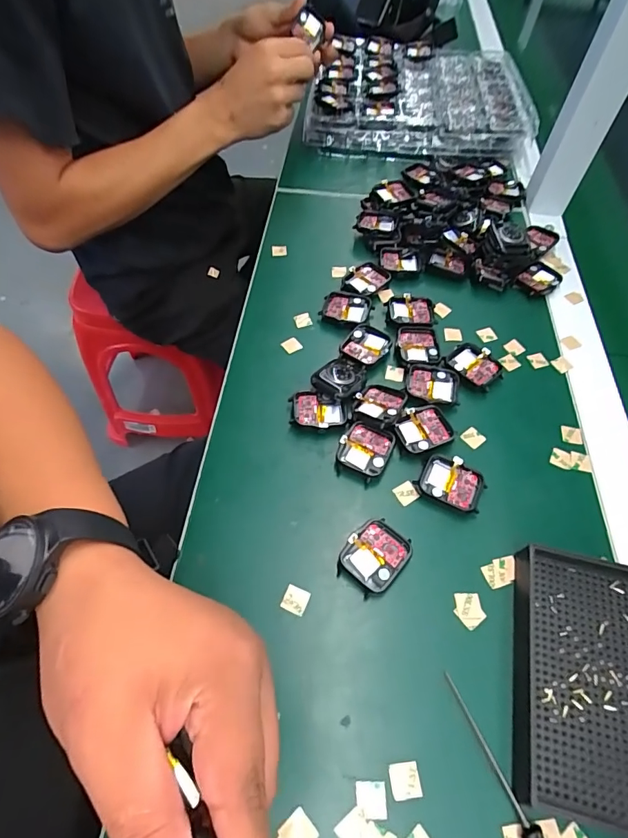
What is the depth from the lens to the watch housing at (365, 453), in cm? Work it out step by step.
Opposite edges: (339, 439), (389, 460)
Real size parallel to the image plane ≈ 4.1 cm
Size in the image = √((389 - 339)² + (460 - 439)²) = 54 px
Focal length ≈ 450 px
Distance from the camera = focal length · real size / size in the image = 450 · 4.1 / 54 = 34.2 cm
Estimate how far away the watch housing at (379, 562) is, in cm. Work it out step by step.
Opposite edges: (381, 519), (339, 575)
Real size parallel to the image plane ≈ 4.6 cm
Size in the image = √((381 - 339)² + (575 - 519)²) = 70 px
Distance from the camera = focal length · real size / size in the image = 450 · 4.6 / 70 = 29.6 cm
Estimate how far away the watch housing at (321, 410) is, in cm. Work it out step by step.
Opposite edges: (291, 406), (346, 416)
Real size parallel to the image plane ≈ 4.6 cm
Size in the image = √((346 - 291)² + (416 - 406)²) = 56 px
Distance from the camera = focal length · real size / size in the image = 450 · 4.6 / 56 = 37.0 cm
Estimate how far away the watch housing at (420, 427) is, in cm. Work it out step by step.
Opposite edges: (394, 430), (453, 431)
Real size parallel to the image plane ≈ 4.6 cm
Size in the image = √((453 - 394)² + (431 - 430)²) = 59 px
Distance from the camera = focal length · real size / size in the image = 450 · 4.6 / 59 = 35.1 cm
